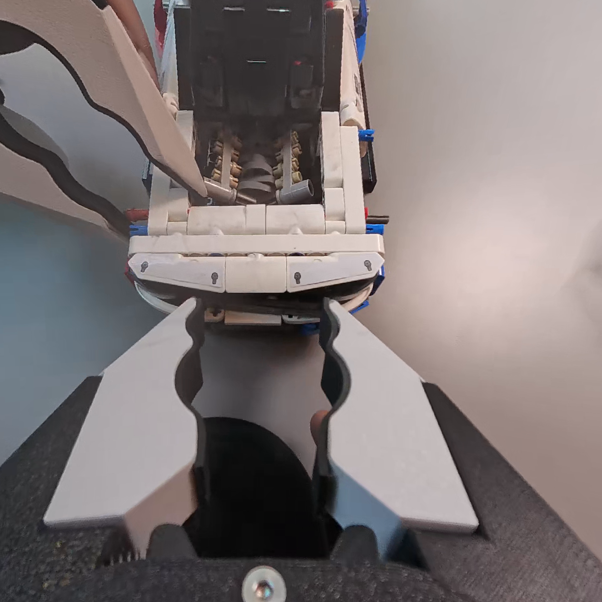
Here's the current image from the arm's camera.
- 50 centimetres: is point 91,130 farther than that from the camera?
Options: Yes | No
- No
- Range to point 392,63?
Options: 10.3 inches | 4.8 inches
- 10.3 inches
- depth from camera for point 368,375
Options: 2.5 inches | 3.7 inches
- 3.7 inches
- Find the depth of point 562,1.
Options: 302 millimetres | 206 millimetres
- 302 millimetres
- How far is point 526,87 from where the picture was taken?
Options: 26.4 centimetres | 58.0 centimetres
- 26.4 centimetres
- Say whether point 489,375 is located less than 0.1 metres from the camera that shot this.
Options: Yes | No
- No
